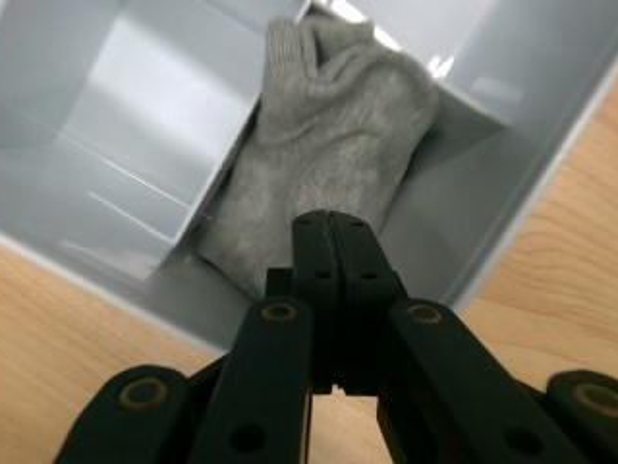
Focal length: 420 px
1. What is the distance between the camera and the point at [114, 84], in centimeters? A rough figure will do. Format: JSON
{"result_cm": 15}
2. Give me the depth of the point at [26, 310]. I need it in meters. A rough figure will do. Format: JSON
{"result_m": 0.16}
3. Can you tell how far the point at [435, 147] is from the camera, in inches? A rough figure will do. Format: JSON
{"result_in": 5}
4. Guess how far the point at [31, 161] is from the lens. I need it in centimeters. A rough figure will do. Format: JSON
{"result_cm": 13}
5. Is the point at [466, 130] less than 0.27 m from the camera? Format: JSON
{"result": true}
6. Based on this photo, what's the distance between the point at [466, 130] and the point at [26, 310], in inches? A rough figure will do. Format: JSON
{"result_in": 7}
